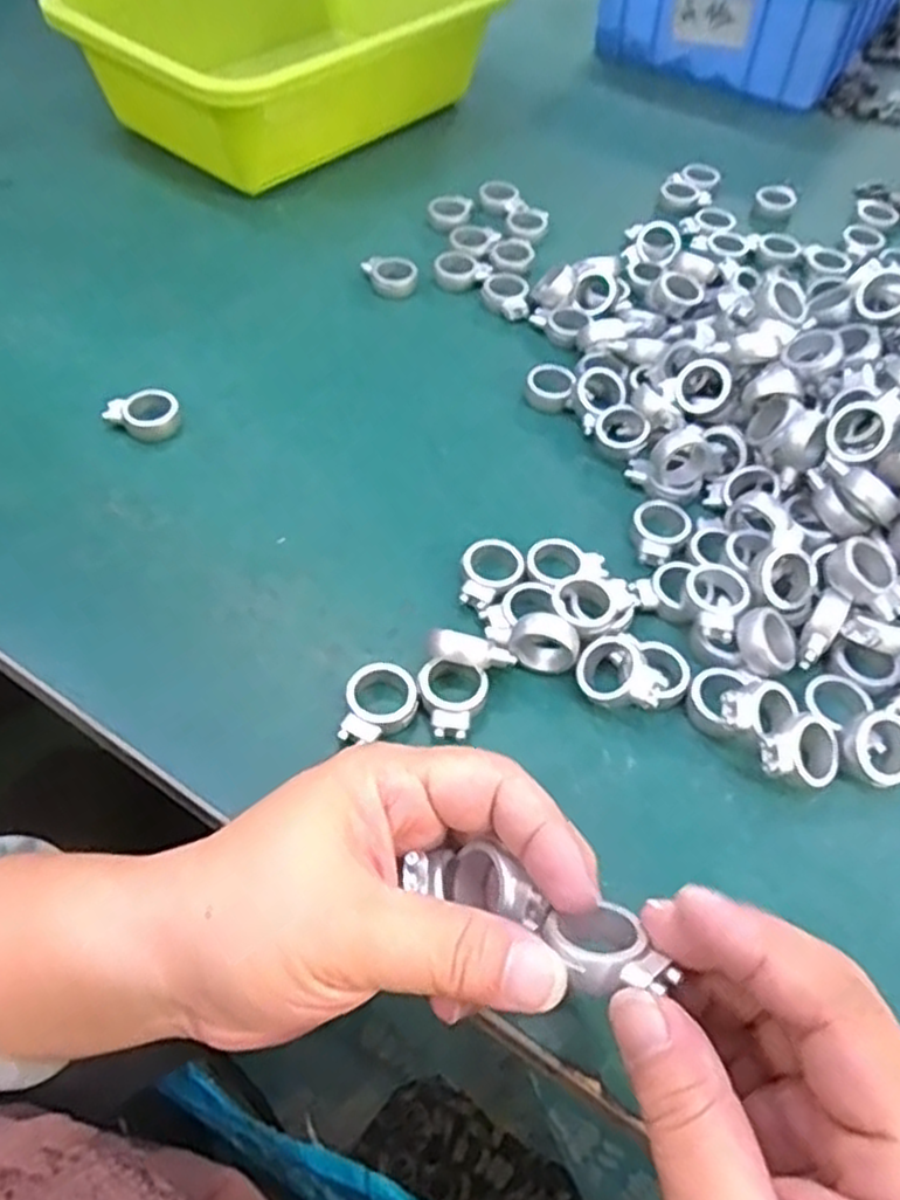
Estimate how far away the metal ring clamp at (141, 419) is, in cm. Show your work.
Edges: (101, 416), (181, 416)
Real span ≈ 3.8 cm
Span in the image = 181 - 101 = 80 px
Focal length ≈ 840 px
Distance from the camera = focal length × real span / span in the image = 840 × 3.8 / 80 = 39.9 cm
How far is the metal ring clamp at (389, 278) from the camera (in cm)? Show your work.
Edges: (361, 269), (418, 269)
Real span ≈ 3.3 cm
Span in the image = 418 - 361 = 57 px
Distance from the camera = focal length × real span / span in the image = 840 × 3.3 / 57 = 48.6 cm
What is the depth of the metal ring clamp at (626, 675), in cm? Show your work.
Edges: (576, 681), (666, 681)
Real span ≈ 3.4 cm
Span in the image = 666 - 576 = 90 px
Distance from the camera = focal length × real span / span in the image = 840 × 3.4 / 90 = 31.7 cm
